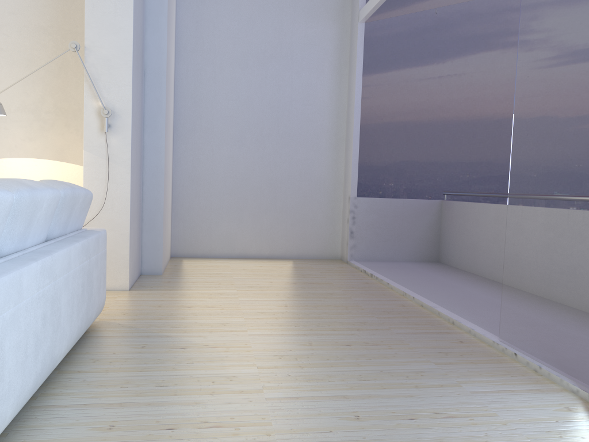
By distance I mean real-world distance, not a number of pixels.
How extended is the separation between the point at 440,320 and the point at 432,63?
6468 mm

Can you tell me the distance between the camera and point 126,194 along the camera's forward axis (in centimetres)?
397

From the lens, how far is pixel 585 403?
216 centimetres

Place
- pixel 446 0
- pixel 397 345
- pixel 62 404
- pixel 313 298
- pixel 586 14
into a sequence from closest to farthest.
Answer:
pixel 62 404
pixel 586 14
pixel 397 345
pixel 313 298
pixel 446 0

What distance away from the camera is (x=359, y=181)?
9821 mm

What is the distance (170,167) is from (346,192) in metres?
2.05

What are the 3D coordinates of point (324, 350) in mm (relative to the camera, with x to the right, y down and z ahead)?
(159, 693, 2739)

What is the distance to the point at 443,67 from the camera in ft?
28.4

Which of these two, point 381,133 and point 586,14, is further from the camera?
point 381,133

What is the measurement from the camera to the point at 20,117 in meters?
4.46

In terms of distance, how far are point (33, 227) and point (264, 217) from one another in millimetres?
4058

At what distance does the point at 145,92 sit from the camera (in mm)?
4632

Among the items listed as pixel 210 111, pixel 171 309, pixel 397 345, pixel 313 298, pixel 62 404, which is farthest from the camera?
pixel 210 111

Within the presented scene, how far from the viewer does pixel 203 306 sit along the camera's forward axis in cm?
361

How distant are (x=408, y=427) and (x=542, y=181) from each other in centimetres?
144

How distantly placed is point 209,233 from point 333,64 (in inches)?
98.1

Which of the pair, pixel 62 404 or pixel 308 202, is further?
pixel 308 202

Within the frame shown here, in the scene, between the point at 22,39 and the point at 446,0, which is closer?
the point at 22,39

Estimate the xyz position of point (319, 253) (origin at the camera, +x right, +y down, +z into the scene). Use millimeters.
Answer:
(305, 396, 6218)

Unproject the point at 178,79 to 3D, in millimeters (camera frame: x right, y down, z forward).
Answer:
(-1323, -1604, 5794)

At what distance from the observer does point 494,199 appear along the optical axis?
8170 mm

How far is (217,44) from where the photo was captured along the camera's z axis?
5.84 metres

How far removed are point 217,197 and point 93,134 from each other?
220 cm
